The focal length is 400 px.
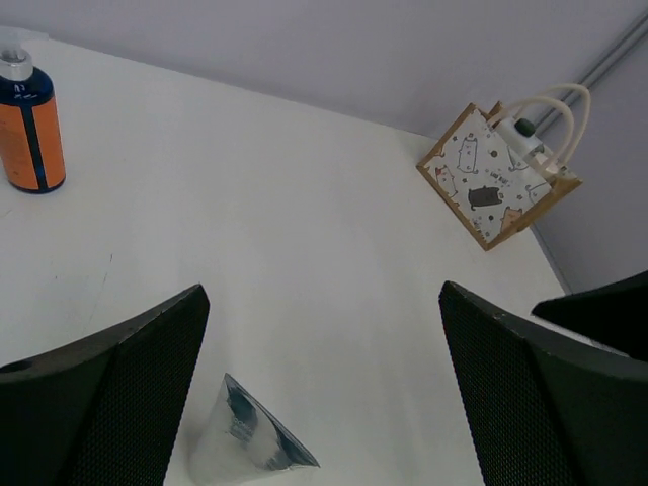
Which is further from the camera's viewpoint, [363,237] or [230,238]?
[363,237]

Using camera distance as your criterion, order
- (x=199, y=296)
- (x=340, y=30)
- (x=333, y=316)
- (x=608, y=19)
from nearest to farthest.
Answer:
(x=199, y=296) < (x=333, y=316) < (x=340, y=30) < (x=608, y=19)

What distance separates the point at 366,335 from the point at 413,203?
0.300m

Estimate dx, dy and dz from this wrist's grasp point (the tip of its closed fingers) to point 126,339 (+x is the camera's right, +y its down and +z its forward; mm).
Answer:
(-46, 4, -57)

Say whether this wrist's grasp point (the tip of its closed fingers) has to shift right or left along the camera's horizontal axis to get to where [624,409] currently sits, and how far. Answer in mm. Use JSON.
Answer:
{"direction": "right", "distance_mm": 45}

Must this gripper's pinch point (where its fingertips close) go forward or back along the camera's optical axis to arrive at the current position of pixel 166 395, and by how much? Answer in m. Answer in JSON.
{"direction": "back", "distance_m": 0.038}

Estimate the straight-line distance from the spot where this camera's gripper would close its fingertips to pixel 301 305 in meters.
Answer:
0.360

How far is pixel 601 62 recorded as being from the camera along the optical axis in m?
0.823

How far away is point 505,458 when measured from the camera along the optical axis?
0.095 m

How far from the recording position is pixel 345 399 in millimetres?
456

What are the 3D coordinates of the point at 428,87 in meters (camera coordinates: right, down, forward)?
(0.207, -0.324, 0.803)

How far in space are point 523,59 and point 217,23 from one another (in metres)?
0.595

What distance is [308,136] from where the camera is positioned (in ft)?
2.311

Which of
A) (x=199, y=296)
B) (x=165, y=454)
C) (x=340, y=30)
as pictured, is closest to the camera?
(x=165, y=454)

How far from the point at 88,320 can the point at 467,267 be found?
557 millimetres

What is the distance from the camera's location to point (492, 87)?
32.94 inches

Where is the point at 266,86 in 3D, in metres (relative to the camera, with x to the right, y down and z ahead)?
(-0.112, -0.295, 0.727)

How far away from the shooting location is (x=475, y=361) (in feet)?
0.375

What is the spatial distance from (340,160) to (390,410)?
1.384 ft

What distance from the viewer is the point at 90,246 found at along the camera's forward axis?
0.436 meters

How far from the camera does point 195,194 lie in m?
0.534

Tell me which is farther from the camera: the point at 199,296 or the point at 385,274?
the point at 385,274

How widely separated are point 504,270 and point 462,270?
0.345 ft

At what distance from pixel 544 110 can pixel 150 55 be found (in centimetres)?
84.7

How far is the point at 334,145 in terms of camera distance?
721 mm

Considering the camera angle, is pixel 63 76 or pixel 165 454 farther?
pixel 63 76

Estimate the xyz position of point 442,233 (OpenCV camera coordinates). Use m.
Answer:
(0.205, -0.023, 0.704)
